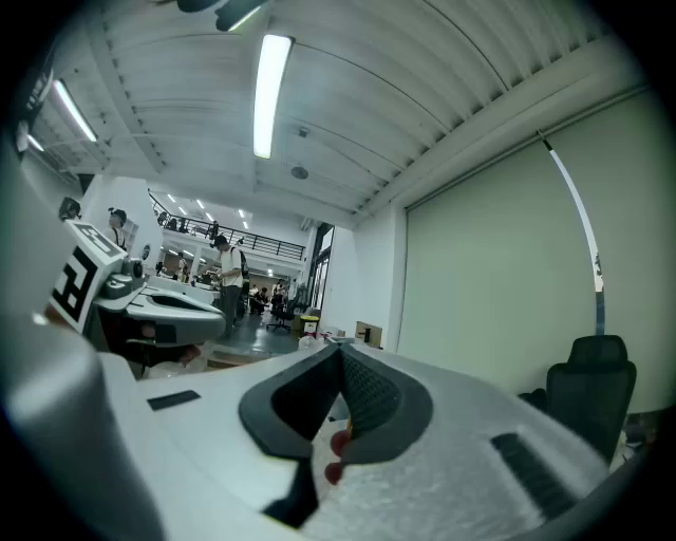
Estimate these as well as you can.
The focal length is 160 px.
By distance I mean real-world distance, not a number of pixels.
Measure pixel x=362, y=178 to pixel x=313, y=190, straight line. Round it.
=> 0.9 m
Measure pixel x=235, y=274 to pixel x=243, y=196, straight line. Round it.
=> 1.3 m
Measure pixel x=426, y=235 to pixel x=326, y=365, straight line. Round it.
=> 1.9 m
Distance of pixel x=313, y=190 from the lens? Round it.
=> 2.5 m
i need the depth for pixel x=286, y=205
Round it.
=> 2.5 m
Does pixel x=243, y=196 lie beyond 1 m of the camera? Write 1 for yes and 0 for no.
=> 1
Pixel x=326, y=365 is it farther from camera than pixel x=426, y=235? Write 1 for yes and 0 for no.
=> 0
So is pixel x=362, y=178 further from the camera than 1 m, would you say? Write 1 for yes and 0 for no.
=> 1
